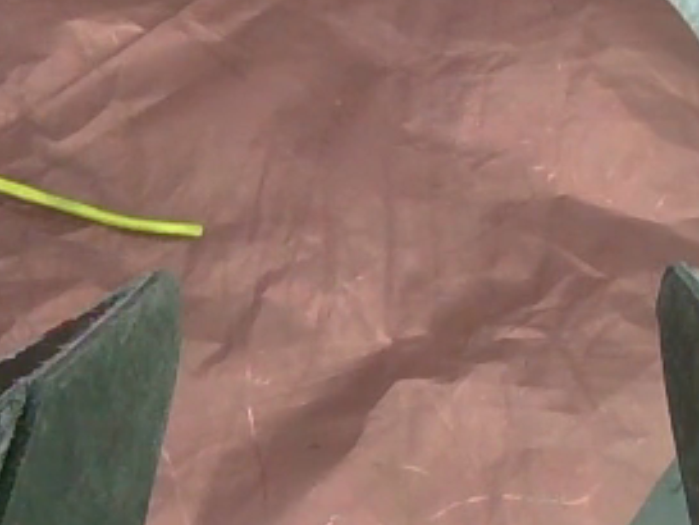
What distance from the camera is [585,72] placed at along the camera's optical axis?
0.430 m

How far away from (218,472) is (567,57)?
22.5cm

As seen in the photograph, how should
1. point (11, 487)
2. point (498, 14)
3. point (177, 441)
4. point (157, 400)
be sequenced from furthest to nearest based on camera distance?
point (498, 14) > point (177, 441) > point (157, 400) > point (11, 487)

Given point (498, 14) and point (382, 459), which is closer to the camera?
point (382, 459)

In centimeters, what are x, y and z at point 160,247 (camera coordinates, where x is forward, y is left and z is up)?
(36.3, 6.6, 0.6)

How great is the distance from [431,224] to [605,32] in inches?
4.85

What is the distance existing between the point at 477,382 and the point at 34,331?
163mm

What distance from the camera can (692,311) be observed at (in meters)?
0.131

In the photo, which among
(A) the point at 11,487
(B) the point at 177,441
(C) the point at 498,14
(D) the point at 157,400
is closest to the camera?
(A) the point at 11,487

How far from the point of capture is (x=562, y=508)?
391 millimetres

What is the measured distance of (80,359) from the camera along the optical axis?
0.112m

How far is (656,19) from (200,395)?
26.1 cm

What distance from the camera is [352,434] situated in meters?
0.374

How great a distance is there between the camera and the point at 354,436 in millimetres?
374

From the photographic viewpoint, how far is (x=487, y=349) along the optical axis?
0.397 metres

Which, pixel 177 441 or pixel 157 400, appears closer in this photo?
pixel 157 400

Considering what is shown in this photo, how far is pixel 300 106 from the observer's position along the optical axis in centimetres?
39.4

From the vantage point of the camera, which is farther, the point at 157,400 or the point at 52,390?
the point at 157,400

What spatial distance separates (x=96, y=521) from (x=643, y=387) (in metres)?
0.328

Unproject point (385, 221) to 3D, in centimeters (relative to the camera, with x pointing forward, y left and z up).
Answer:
(39.7, -1.5, 1.7)

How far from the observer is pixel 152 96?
37.2 cm

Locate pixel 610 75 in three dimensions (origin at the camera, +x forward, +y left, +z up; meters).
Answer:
(0.433, -0.116, 0.083)

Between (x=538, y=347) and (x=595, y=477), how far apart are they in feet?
0.181
